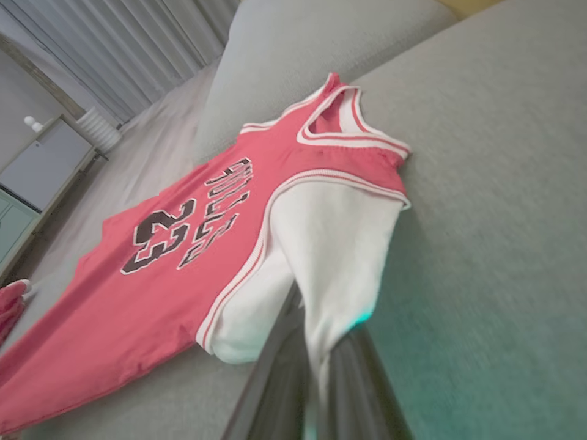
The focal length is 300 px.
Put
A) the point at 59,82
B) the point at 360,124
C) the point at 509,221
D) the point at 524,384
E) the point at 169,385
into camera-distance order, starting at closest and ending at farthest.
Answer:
the point at 524,384, the point at 509,221, the point at 169,385, the point at 360,124, the point at 59,82

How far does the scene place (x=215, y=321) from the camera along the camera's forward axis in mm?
149

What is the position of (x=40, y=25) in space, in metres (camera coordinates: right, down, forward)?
(-2.451, -1.885, 3.097)

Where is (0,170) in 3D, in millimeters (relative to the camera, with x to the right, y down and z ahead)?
(-1881, -320, 2024)

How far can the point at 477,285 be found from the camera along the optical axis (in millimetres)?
138

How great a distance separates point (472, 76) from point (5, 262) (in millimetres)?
2474

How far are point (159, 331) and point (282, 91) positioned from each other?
46.8cm

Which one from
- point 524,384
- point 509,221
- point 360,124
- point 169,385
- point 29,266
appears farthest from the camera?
point 29,266

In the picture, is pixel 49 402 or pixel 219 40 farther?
pixel 219 40

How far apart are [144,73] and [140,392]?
3993mm

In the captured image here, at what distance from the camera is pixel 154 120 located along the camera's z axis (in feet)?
9.927

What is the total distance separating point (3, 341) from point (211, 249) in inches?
16.33

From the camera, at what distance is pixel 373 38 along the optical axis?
0.501m

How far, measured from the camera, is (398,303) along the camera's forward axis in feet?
0.500

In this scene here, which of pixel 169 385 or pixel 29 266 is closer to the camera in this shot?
pixel 169 385

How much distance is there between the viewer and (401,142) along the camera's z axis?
21.7cm

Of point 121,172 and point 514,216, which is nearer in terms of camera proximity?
point 514,216

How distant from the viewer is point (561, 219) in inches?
5.39

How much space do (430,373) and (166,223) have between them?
292mm

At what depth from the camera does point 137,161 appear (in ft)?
7.648

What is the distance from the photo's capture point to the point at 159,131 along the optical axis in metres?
2.573

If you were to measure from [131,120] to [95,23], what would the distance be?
958mm

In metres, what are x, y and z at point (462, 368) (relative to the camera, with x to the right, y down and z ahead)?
(0.074, 0.065, 0.121)
